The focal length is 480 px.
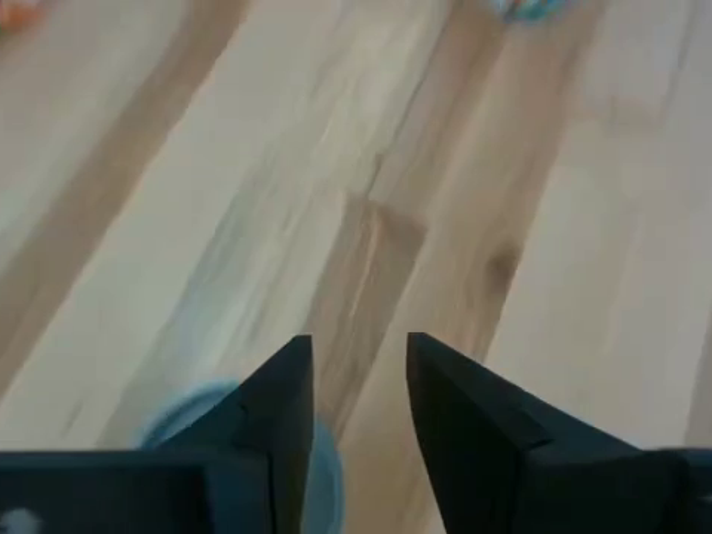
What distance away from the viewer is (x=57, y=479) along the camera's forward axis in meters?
0.034

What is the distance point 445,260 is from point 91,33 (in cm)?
22.7

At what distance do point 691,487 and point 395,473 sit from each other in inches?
6.88

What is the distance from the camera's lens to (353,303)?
22.1 cm

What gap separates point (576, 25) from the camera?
0.296 metres

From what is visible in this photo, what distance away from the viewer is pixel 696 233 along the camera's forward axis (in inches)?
10.12

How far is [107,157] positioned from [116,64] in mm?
58

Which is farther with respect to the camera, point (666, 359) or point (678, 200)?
point (678, 200)

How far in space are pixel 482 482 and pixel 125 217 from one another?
0.204 m

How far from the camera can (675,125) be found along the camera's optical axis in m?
0.280

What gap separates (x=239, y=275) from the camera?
21.8 centimetres

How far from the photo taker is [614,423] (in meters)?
0.219

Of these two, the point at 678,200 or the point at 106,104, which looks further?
the point at 678,200

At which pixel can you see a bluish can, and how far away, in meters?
(324, 482), 0.194 meters

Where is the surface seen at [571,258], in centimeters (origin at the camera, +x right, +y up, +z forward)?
(10.4, 0.4, 24.3)

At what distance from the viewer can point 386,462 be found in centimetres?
20.0

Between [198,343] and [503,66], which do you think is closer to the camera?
[198,343]

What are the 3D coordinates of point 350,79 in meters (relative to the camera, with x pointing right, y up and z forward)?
(-0.003, 0.102, 0.264)
